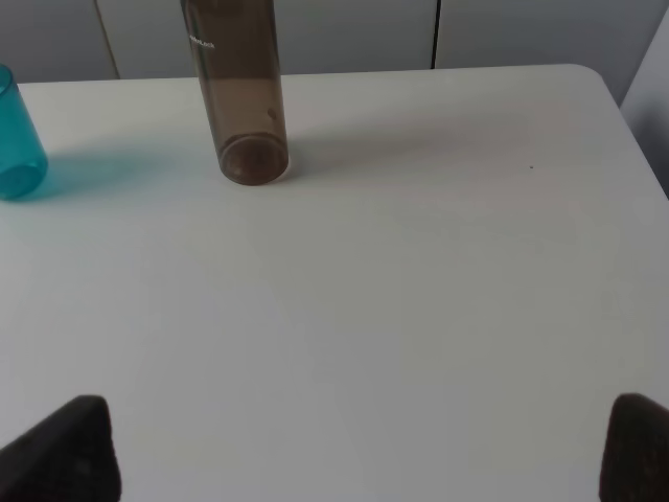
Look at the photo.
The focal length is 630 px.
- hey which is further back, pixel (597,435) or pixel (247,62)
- pixel (247,62)
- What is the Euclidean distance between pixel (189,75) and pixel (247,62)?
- around 38.0 centimetres
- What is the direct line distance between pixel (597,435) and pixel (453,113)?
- around 34.2 centimetres
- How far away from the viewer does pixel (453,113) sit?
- around 62.1 centimetres
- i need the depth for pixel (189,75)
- around 81.5 centimetres
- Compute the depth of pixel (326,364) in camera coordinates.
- around 42.3 centimetres
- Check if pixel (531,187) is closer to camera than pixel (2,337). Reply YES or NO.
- NO
